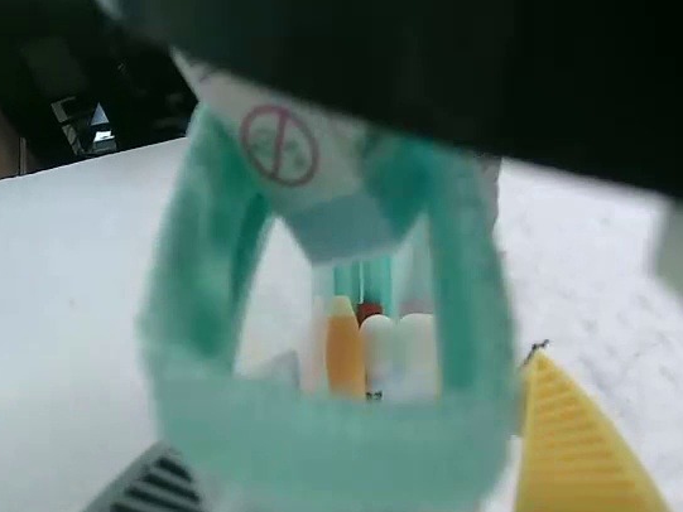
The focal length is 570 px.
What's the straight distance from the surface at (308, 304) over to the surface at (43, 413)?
Straight-line distance, the surface at (308, 304) to the surface at (43, 413): 6.0in.

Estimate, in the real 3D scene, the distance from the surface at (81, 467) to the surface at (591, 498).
Taking depth into account, the surface at (81, 467) and the surface at (591, 498) are 10.2in apart.

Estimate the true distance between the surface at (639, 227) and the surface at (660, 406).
The vector from the surface at (639, 227) to the surface at (660, 406) has a length of 4.8in.

